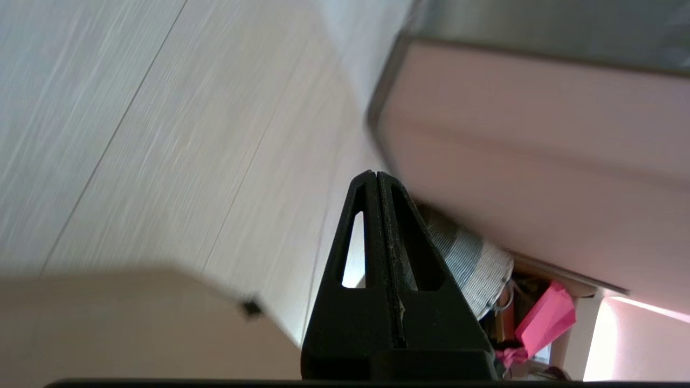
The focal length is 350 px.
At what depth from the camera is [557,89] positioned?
0.636 m

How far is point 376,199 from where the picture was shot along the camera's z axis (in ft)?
0.373
